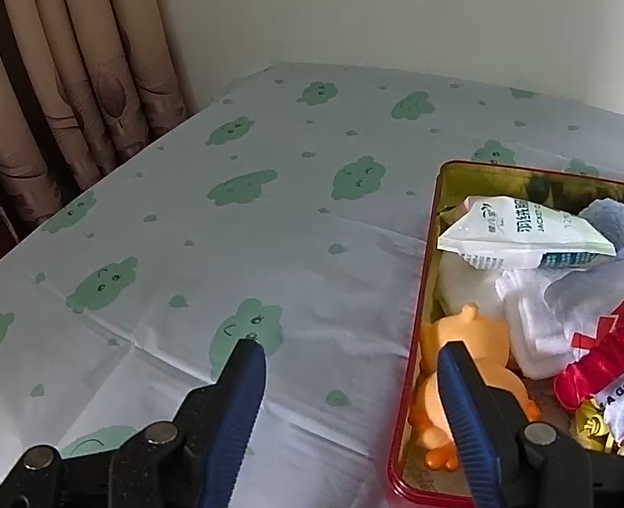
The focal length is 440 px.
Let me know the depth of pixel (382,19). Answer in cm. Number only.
51.2
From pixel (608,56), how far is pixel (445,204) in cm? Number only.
32.3
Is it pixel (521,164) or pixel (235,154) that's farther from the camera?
pixel (235,154)
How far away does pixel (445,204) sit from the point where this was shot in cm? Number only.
30.5
